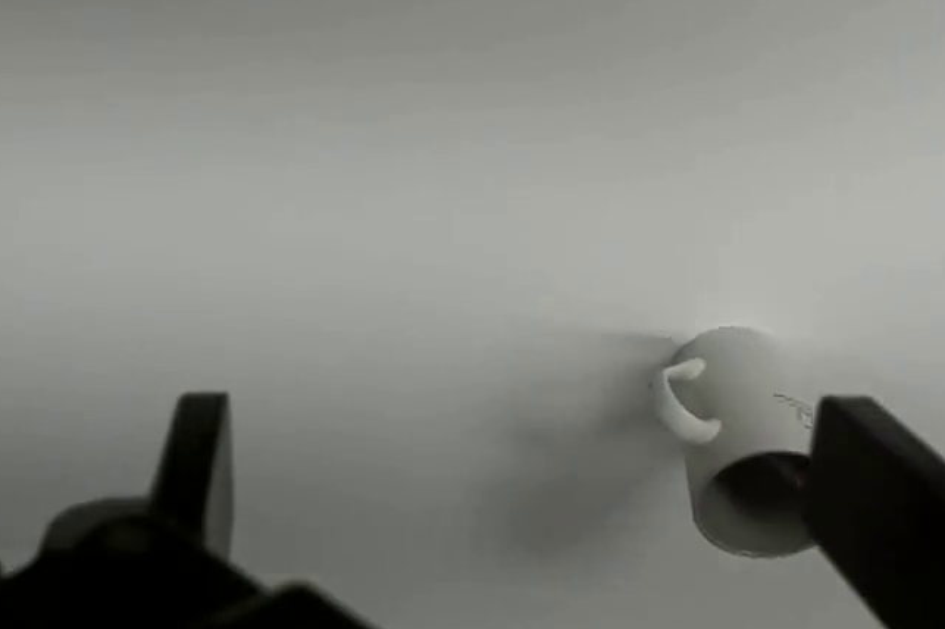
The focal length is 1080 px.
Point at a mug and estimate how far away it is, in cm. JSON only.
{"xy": [734, 403], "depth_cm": 62.5}
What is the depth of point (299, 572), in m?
0.88
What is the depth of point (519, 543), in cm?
83.0
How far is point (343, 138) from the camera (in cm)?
64.8
